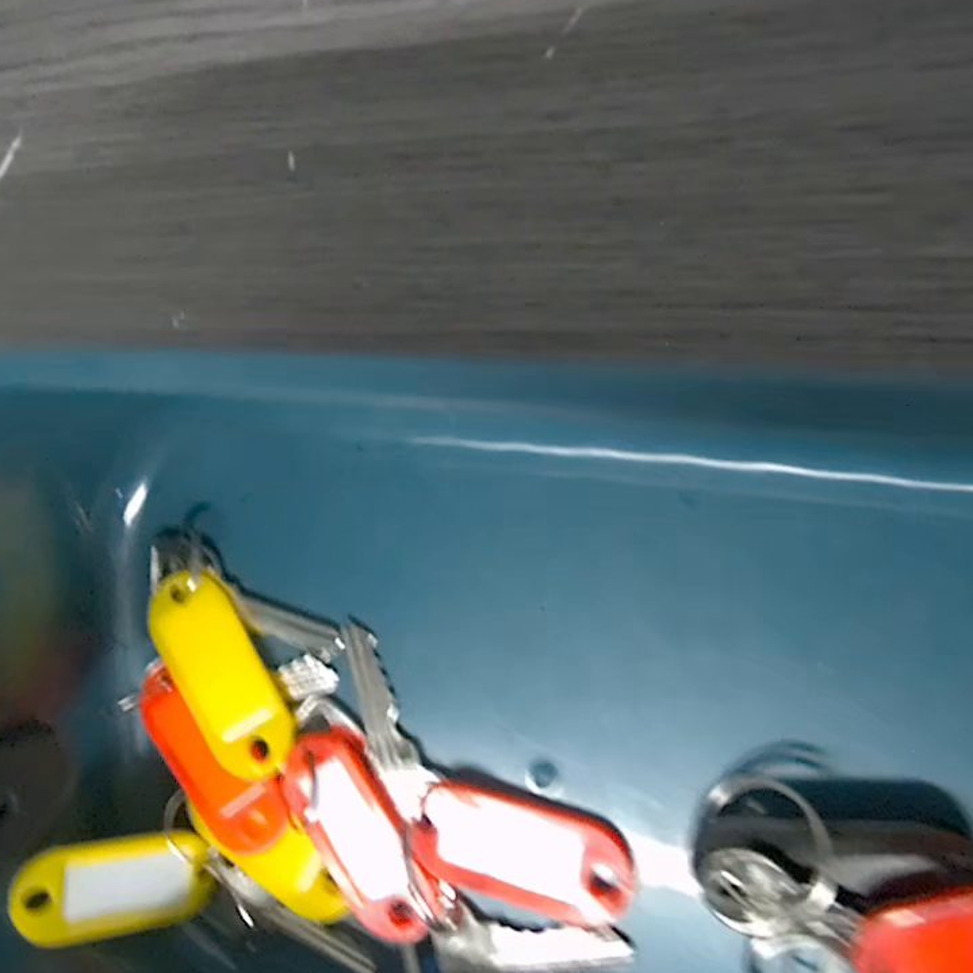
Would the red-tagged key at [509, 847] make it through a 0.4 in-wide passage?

no

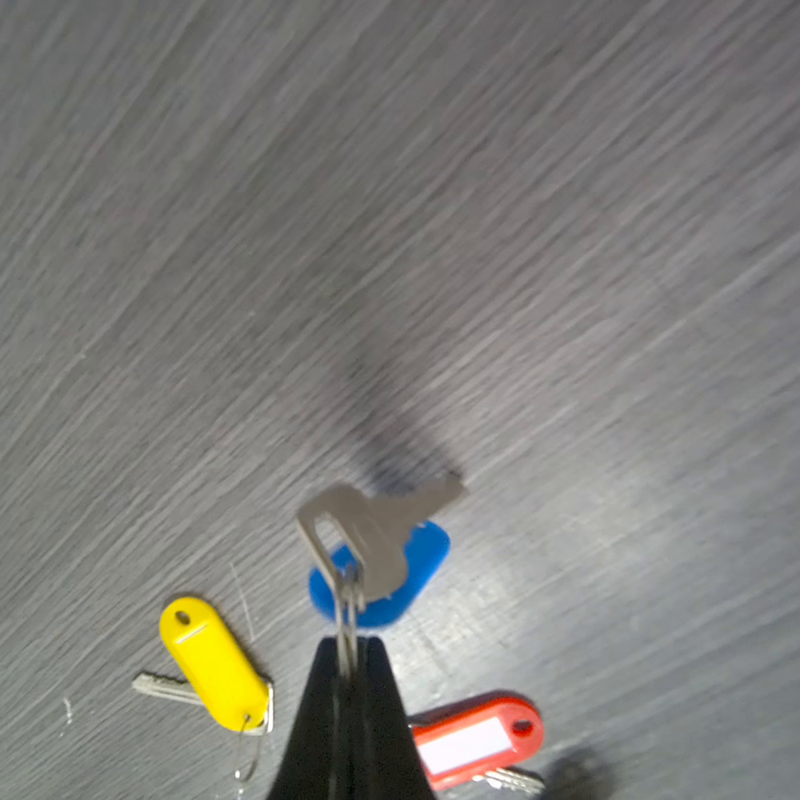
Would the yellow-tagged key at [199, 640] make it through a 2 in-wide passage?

yes

